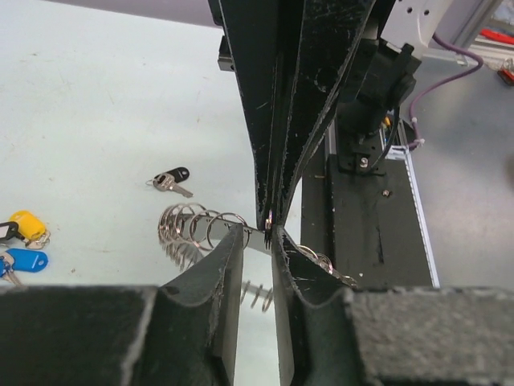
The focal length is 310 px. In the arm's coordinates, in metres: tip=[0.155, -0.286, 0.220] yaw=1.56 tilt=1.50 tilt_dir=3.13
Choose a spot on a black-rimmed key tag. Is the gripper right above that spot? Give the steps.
Black-rimmed key tag: pixel (8, 228)
Where the gripper would land: (238, 331)
Gap right in the image ≈ -0.255 m
Gap up in the image ≈ 0.095 m
Image right, in the arm's axes = (cos(yaw), sin(yaw)) = (cos(1.56), sin(1.56)) = (0.011, 1.000)
Image up, in the arm's axes = (-sin(yaw), cos(yaw)) = (-1.000, 0.011)
Move = gap right × image right + gap up × image up = -0.255 × (0.011, 1.000) + 0.095 × (-1.000, 0.011) = (-0.098, -0.254) m
Goal = tip + move = (0.155, -0.286) + (-0.098, -0.254) = (0.057, -0.540) m
Distance to move = √((-0.098)² + (-0.254)²) = 0.272 m
Lined up (within 0.02 m)? 0.272 ≥ 0.02, so no
